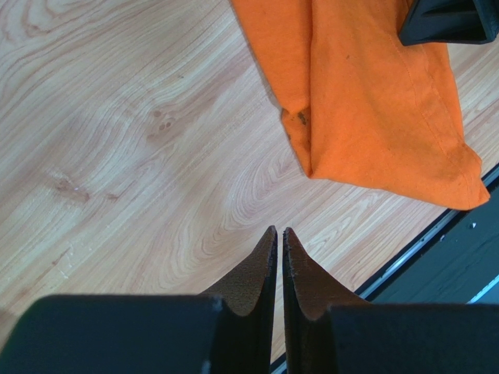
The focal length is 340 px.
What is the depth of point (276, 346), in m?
0.099
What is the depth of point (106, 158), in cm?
26.4
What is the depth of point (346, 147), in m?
0.302
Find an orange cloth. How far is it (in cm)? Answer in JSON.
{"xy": [365, 89], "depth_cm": 28.9}
